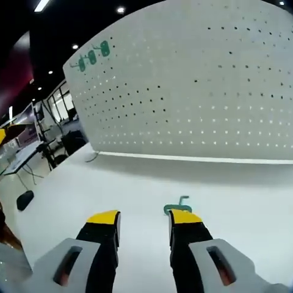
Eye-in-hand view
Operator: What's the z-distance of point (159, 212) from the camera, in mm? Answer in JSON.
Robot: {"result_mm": 197}
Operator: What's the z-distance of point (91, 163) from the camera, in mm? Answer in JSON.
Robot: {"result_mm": 419}
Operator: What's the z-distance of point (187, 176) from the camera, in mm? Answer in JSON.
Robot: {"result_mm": 256}
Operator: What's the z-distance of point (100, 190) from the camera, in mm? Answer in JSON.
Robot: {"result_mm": 283}
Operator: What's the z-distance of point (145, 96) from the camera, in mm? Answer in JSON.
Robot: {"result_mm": 268}
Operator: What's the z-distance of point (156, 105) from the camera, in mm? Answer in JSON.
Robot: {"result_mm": 268}
